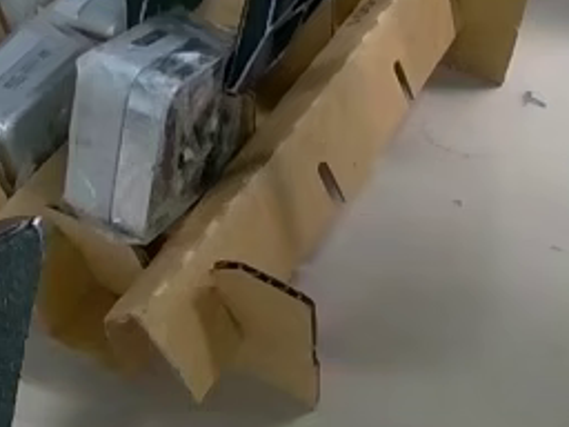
dist the cardboard divider tray at [312, 147] to the spot at pixel [281, 408]? I get 6.4 cm.
dist the spot at pixel [63, 32] to the spot at pixel [498, 241]? I get 13.3 cm.
dist the spot at pixel [85, 323] to the spot at pixel [76, 45]? I get 7.4 cm.
dist the spot at pixel [527, 341] to the spot at pixel [3, 419]? I get 16.3 cm.
